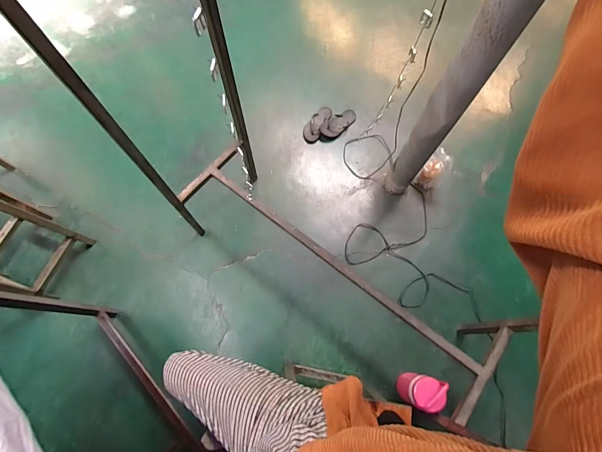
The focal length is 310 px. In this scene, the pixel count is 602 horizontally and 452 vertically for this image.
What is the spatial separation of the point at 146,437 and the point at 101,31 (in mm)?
2451

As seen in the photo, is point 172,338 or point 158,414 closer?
point 158,414

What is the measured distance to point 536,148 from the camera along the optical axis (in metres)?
0.202

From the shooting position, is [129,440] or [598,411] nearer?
[598,411]

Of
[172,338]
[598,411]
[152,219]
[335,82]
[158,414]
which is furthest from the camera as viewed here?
[335,82]

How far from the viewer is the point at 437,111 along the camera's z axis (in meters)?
1.043

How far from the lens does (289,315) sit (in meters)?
1.381

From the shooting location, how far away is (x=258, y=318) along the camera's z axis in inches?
54.55

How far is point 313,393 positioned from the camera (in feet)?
2.018

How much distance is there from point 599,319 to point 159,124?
1.895m

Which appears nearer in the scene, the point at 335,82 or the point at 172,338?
the point at 172,338

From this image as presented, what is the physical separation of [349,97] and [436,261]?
1.033m

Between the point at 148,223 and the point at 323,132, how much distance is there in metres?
1.038

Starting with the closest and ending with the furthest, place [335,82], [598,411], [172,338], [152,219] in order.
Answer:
[598,411] < [172,338] < [152,219] < [335,82]

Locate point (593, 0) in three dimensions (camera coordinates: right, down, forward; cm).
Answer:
(15.8, -12.1, 16.8)

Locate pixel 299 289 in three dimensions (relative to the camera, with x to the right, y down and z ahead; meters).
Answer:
(-0.006, 0.289, 1.419)

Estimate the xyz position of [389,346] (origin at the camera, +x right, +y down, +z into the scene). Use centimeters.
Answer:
(38.6, 52.3, 135.4)

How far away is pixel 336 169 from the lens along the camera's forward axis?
162.1cm

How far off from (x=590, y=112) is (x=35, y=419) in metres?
1.876

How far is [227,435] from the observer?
61.1 cm

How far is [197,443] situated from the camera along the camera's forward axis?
1181 millimetres

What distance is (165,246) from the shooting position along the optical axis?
1.618 m

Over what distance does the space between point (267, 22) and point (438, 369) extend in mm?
2230
